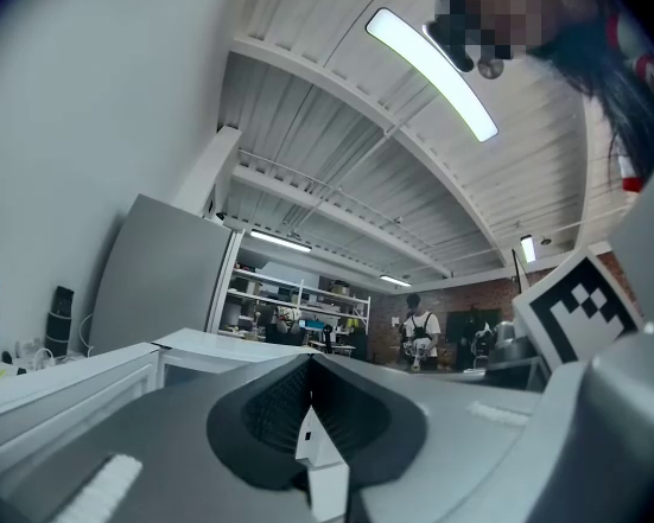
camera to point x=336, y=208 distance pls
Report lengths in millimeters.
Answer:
2779 millimeters
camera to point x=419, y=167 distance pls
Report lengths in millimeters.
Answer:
1871 millimeters
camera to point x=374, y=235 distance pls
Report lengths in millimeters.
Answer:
3036 millimeters
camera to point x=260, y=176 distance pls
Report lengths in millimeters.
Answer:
2288 millimeters
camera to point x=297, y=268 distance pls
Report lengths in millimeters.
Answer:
4109 millimeters
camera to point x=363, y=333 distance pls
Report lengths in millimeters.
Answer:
3313 millimeters
